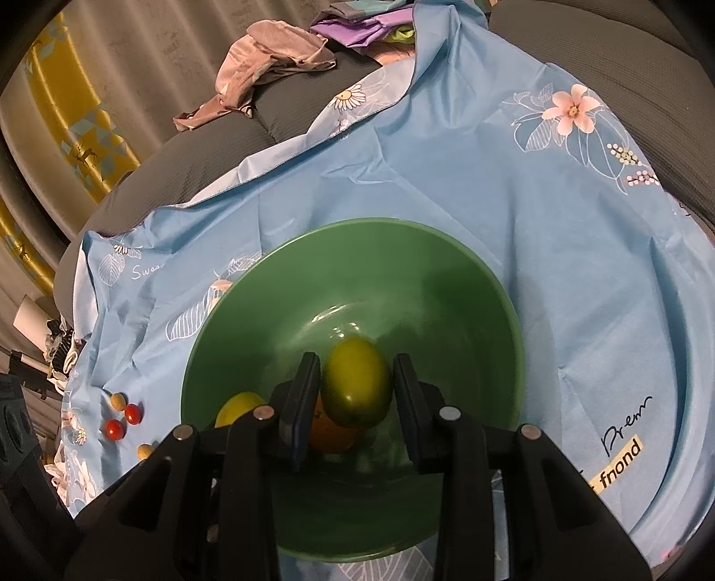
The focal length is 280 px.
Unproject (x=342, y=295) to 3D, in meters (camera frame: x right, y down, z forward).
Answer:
(-0.013, 0.003, 0.221)

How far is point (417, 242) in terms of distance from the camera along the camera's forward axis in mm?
168

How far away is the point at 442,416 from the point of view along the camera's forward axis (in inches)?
2.94

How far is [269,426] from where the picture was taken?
0.234 ft

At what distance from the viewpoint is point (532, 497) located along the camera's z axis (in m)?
0.041

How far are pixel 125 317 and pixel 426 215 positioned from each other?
0.535 m

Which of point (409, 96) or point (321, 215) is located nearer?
point (321, 215)

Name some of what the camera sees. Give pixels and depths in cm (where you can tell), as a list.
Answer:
- bowl (250, 313): 20.4 cm
- yellow lemon (238, 409)
- orange fruit (333, 436): 13.2 cm
- green lemon (356, 386): 9.8 cm

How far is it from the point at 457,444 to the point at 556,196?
1.058ft

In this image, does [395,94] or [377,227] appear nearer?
[377,227]

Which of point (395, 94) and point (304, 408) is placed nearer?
point (304, 408)

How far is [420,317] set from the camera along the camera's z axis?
0.654ft

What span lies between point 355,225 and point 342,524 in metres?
0.189

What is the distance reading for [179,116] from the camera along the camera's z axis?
0.433 meters

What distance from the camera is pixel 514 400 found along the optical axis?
90mm

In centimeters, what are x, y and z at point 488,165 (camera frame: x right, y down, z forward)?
(17.8, -17.4, 31.7)

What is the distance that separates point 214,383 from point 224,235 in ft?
1.038

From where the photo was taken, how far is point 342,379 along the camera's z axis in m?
0.100
